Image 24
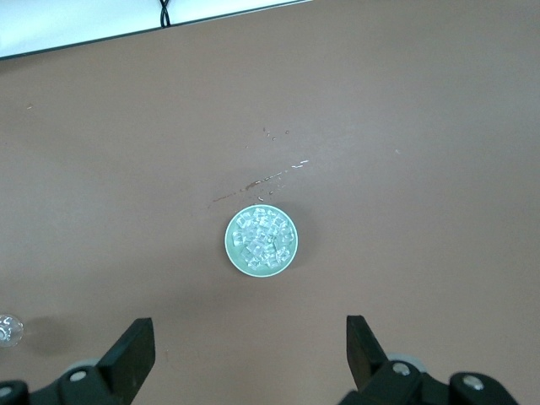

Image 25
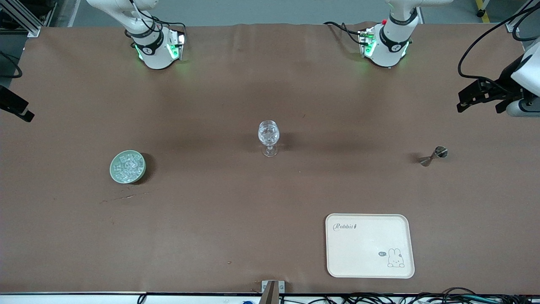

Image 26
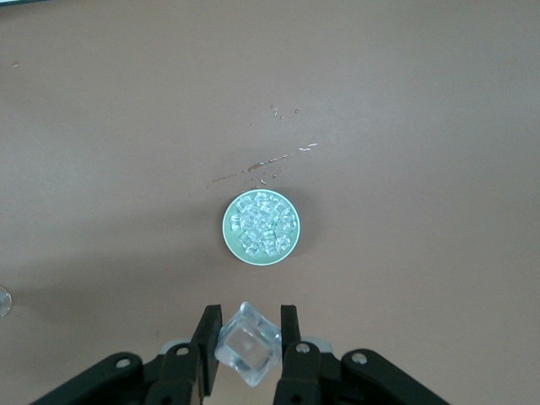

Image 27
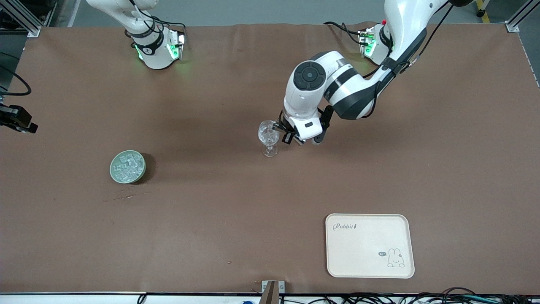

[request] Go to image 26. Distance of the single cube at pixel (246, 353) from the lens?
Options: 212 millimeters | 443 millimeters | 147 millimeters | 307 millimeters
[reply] 147 millimeters
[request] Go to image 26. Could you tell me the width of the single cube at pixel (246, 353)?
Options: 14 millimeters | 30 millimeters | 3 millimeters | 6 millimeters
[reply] 30 millimeters
